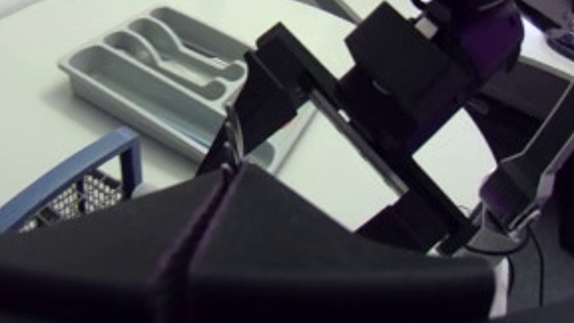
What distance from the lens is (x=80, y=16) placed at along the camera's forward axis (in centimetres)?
80.2

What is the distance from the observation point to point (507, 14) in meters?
0.217

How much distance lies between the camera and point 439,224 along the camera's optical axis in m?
0.221

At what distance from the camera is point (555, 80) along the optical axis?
7.284 feet

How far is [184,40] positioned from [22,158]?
0.403 metres

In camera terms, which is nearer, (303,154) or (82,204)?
(82,204)

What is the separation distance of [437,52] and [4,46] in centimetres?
76.8

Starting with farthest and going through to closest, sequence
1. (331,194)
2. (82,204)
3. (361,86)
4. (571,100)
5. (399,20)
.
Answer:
(331,194)
(571,100)
(82,204)
(361,86)
(399,20)

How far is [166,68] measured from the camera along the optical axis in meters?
0.717

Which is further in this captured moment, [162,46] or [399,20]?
[162,46]

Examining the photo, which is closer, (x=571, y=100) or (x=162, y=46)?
(x=571, y=100)

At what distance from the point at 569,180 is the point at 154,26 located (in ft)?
6.780

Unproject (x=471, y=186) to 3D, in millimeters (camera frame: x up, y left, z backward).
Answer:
(-54, -314, -733)

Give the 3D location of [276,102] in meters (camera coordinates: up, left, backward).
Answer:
(0.031, 0.006, -0.239)

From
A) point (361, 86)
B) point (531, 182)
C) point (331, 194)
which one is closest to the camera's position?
point (361, 86)

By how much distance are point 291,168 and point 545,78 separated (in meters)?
2.188

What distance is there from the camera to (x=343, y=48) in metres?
0.968

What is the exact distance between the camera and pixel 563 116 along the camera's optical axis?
1.481ft

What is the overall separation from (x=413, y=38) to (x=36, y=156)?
53.8 cm

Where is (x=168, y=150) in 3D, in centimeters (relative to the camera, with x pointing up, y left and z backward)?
(1.2, 16.6, -62.3)

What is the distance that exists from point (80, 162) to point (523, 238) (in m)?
0.509

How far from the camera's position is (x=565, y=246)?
173.7cm

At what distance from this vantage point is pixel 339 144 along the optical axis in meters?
0.734
